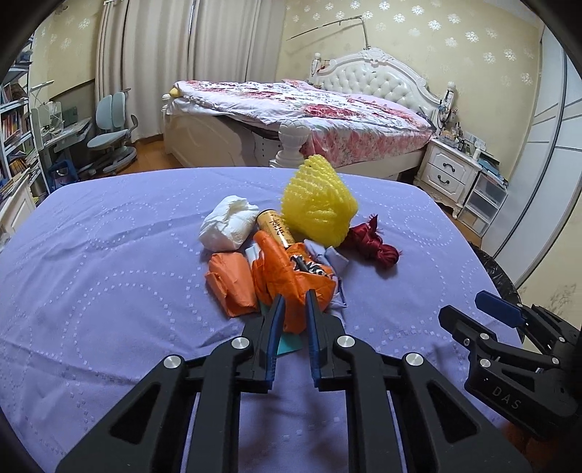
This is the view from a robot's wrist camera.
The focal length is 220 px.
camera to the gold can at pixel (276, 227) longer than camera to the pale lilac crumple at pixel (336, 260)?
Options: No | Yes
Yes
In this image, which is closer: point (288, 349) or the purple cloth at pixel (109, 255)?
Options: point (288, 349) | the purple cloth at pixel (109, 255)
point (288, 349)
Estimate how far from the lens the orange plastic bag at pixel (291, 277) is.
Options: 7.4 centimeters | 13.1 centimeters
13.1 centimeters
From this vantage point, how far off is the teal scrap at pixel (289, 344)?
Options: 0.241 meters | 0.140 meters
0.140 meters
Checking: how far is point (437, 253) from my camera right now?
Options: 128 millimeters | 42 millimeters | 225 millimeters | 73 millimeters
225 millimeters
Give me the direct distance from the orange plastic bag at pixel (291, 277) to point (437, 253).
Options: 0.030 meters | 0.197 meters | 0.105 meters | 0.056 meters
0.197 meters
